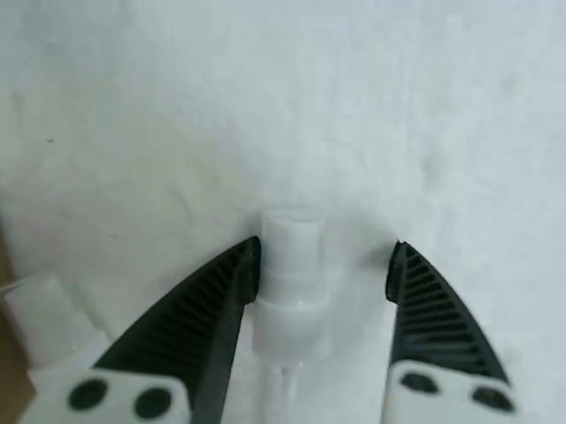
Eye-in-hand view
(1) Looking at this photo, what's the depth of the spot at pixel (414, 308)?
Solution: about 100 mm
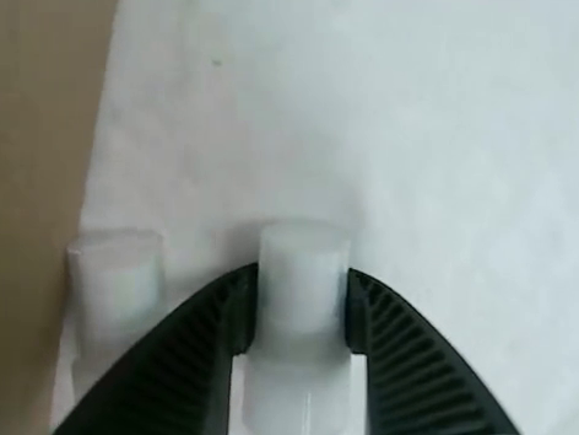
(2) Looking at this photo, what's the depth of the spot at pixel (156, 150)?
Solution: about 137 mm
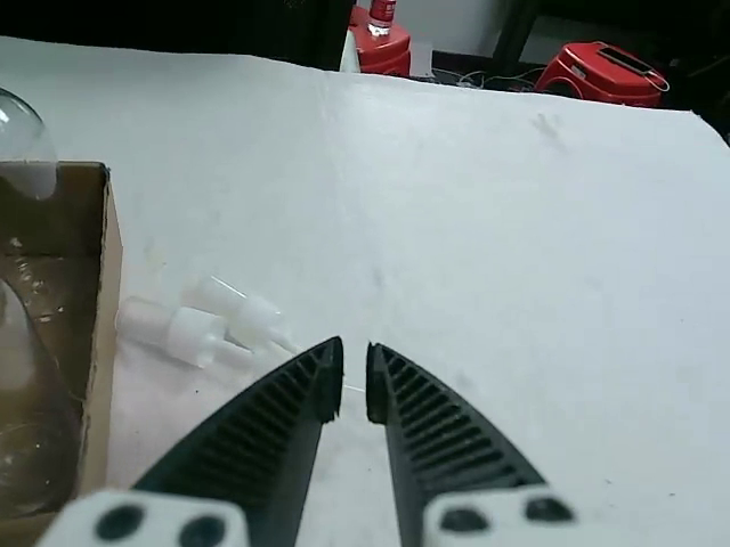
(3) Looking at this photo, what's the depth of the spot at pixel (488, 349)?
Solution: about 280 mm
